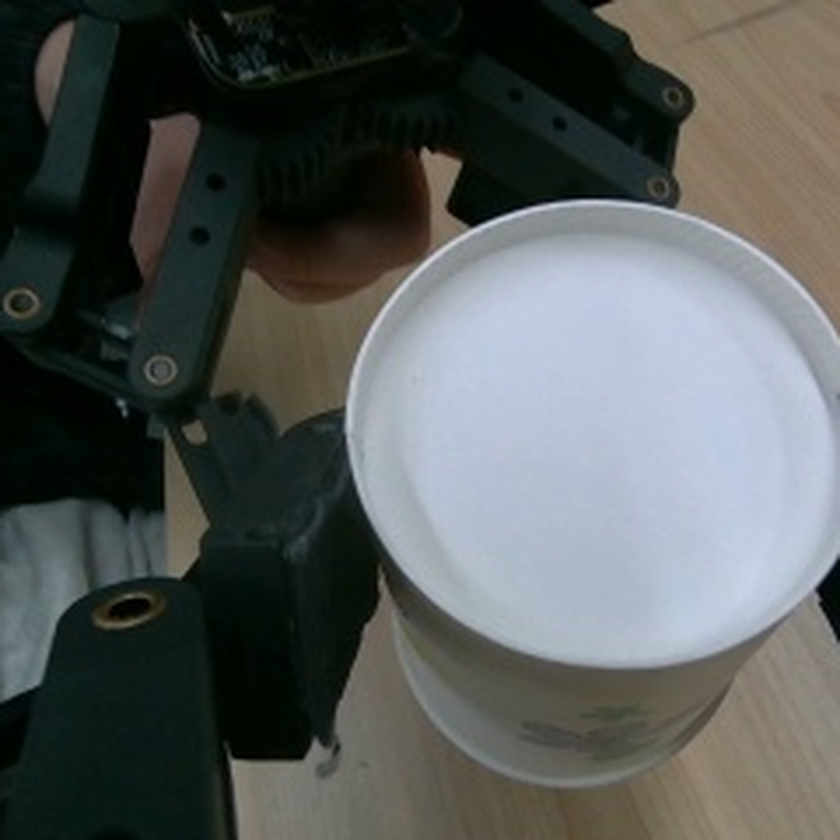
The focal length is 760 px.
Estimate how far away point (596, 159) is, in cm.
14.7
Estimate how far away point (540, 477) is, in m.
0.088
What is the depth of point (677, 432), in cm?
8.8
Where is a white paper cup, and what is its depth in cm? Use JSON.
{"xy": [607, 421], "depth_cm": 8.9}
